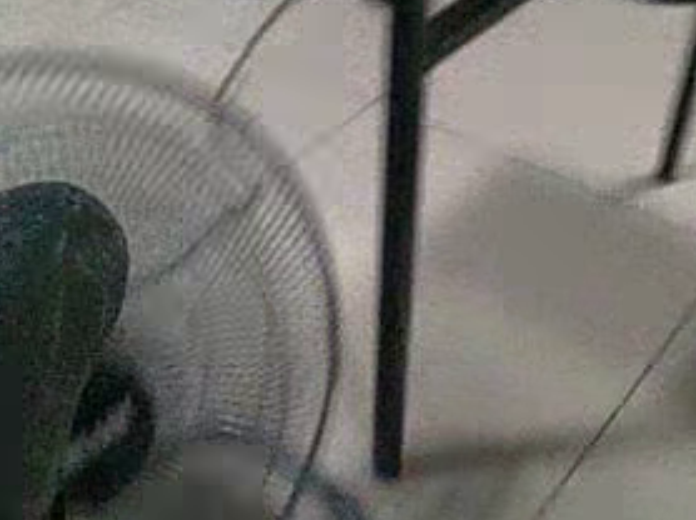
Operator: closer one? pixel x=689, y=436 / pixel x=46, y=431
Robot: Pixel x=46, y=431
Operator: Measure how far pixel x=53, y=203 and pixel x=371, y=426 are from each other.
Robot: Approx. 37.3 in
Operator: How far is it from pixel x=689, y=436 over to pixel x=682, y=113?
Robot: Approx. 16.0 in
